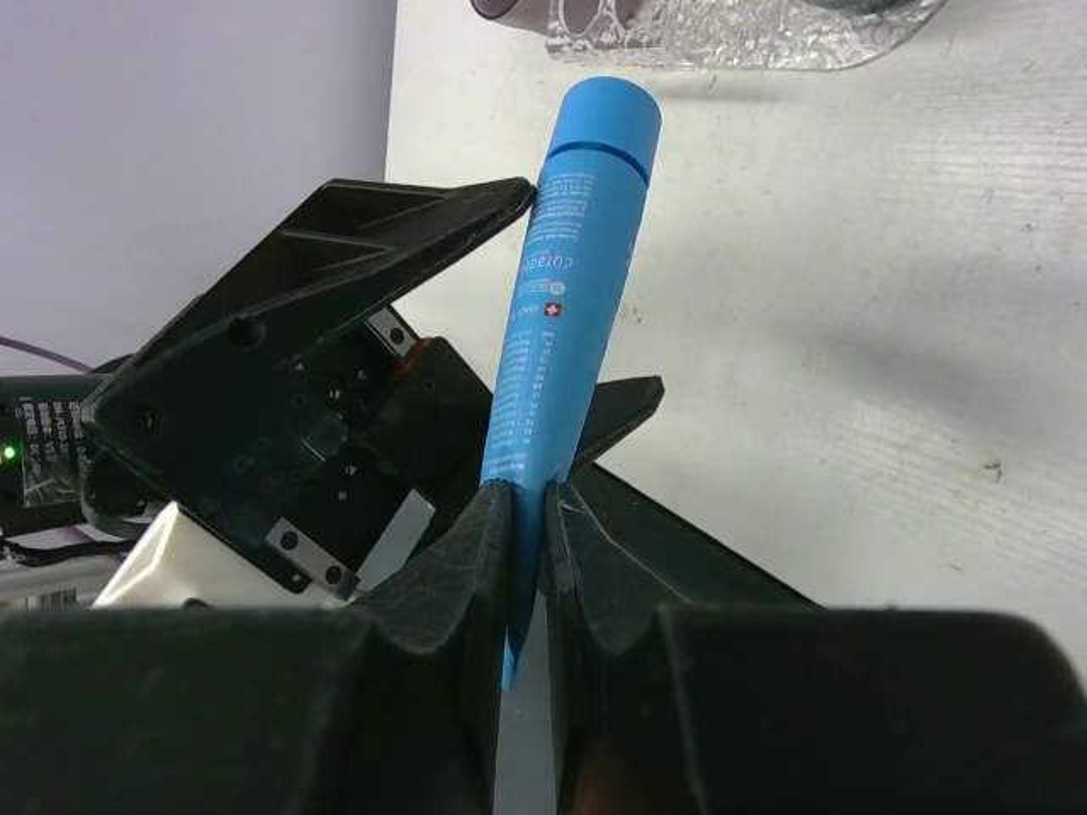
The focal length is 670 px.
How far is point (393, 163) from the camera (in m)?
0.760
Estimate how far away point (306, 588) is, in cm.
22.0
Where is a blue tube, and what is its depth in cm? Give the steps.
Position in the image: (595, 177)
Endpoints: (499, 369), (592, 390)
Apparent size = √((592 − 499)² + (390 − 369)²) = 95 px
Actual size ≈ 2.2 cm
Distance from the camera = focal length × actual size ÷ apparent size = 670 × 2.2 ÷ 95 = 15.5 cm
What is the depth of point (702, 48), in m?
0.395
